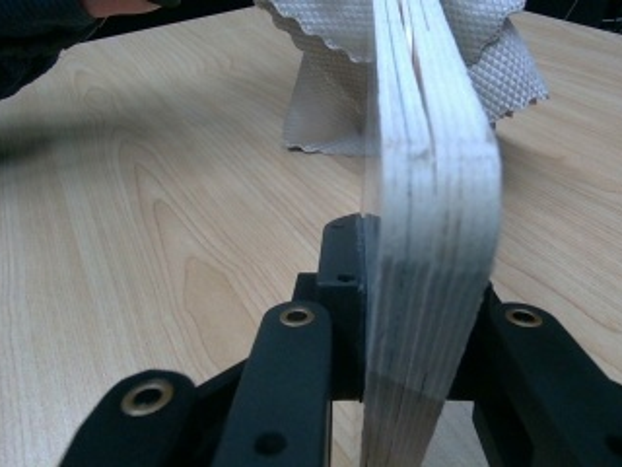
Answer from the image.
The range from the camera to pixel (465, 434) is 5.4in.
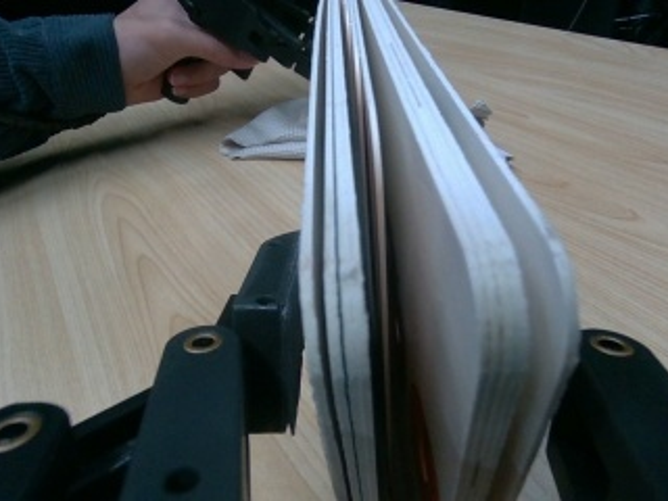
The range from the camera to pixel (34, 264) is 10.5in.
